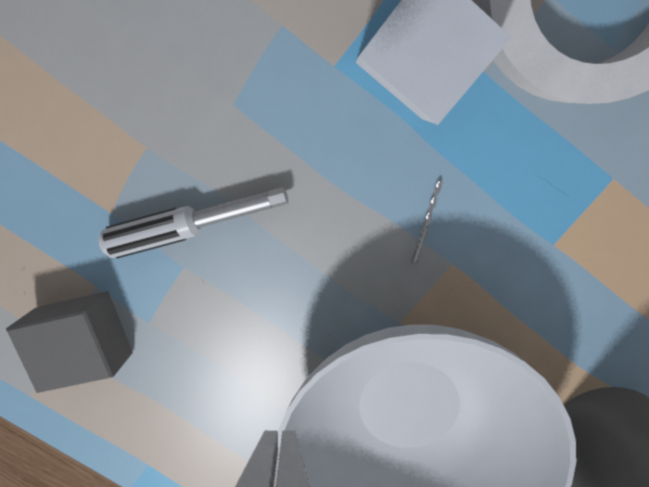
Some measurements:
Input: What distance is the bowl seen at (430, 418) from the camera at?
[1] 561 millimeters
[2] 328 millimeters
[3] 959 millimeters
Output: [2]
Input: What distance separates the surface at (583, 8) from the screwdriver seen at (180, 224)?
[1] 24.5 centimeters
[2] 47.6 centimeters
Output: [1]
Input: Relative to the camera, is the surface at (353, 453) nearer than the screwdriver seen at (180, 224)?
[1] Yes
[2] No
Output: [2]
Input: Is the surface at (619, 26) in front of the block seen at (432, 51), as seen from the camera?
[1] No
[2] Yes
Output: [1]
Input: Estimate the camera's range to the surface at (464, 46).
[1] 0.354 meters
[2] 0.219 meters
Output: [2]
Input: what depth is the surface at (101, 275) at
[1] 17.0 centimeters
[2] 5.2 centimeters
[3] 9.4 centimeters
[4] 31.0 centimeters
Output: [4]
